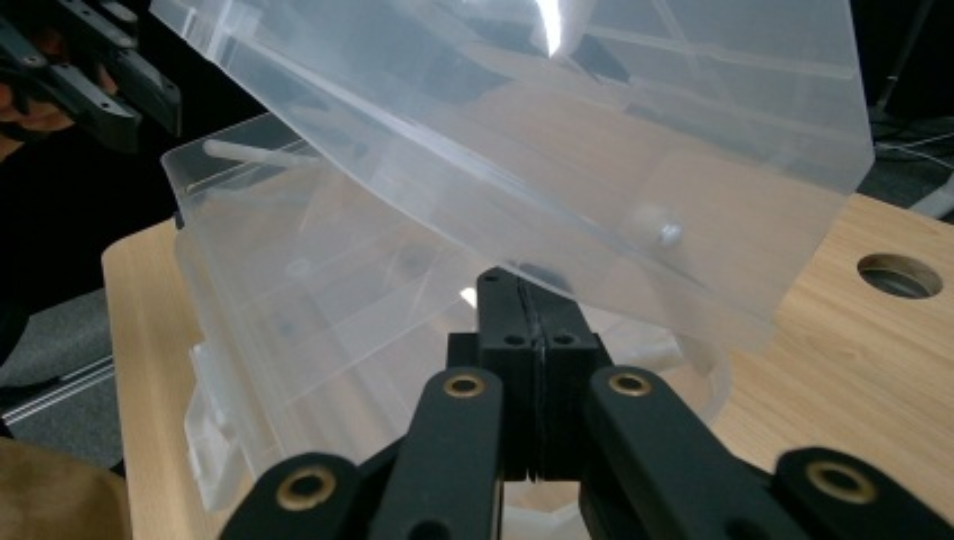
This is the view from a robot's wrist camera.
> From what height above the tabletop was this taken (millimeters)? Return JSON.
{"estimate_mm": 277}
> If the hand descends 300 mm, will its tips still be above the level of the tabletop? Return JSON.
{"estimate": false}
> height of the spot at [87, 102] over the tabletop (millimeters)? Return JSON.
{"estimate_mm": 215}
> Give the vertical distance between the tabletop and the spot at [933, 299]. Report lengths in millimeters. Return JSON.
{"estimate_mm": 0}
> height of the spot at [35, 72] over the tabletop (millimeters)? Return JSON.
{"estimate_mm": 228}
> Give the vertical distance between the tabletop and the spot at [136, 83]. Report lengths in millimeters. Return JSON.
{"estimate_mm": 208}
